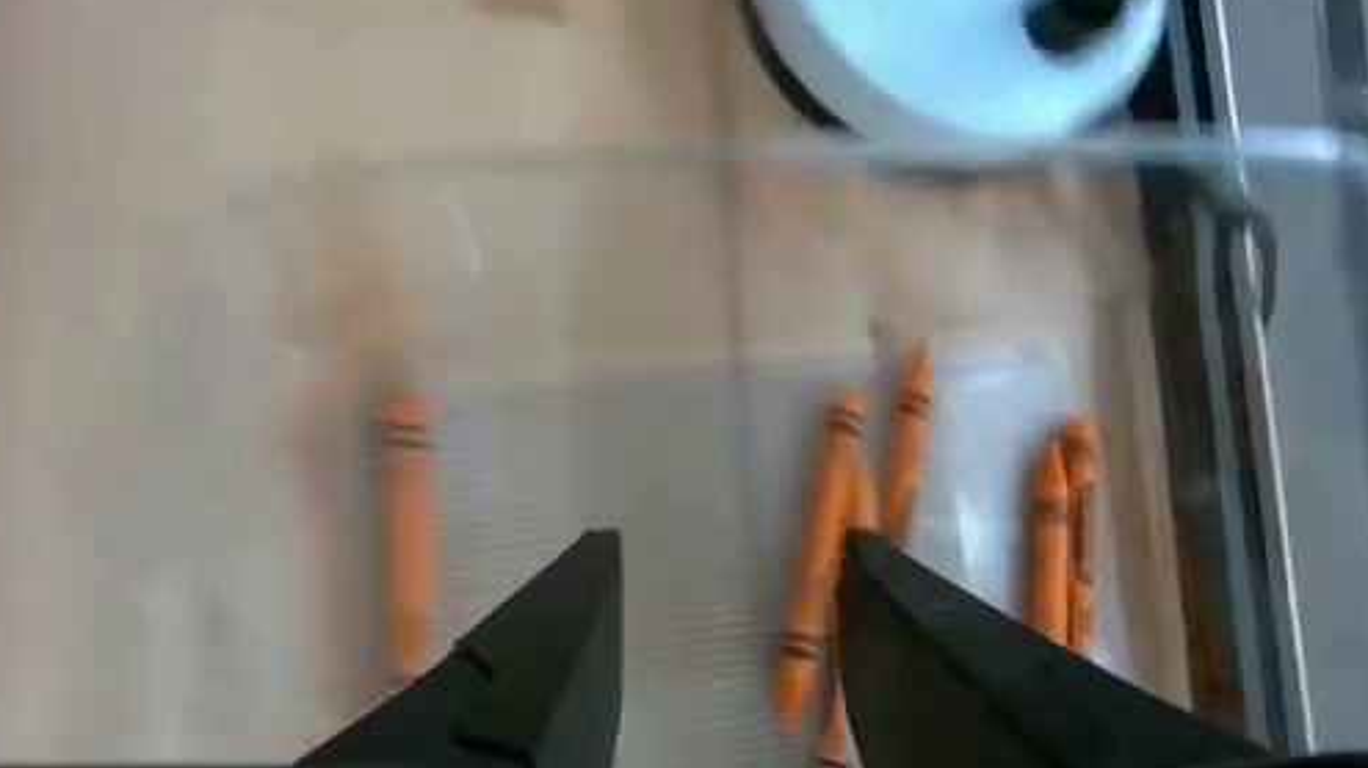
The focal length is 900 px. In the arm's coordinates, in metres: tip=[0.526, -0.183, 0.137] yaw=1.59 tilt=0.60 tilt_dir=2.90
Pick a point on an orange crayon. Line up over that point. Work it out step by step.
Orange crayon: at (844, 421)
Spot straight below the gripper: (612, 605)
Gap right in the image ≈ 0.065 m
Gap up in the image ≈ 0.052 m
Image right, in the arm's axes = (cos(yaw), sin(yaw)) = (cos(1.59), sin(1.59)) = (-0.019, 1.000)
Image up, in the arm's axes = (-sin(yaw), cos(yaw)) = (-1.000, -0.019)
Move = gap right × image right + gap up × image up = 0.065 × (-0.019, 1.000) + 0.052 × (-1.000, -0.019) = (-0.053, 0.064) m
Goal = tip + move = (0.526, -0.183) + (-0.053, 0.064) = (0.473, -0.119) m
Distance to move = √((-0.053)² + 0.064²) = 0.083 m
Lined up to begin with (within 0.02 m)? 0.083 ≥ 0.02, so no
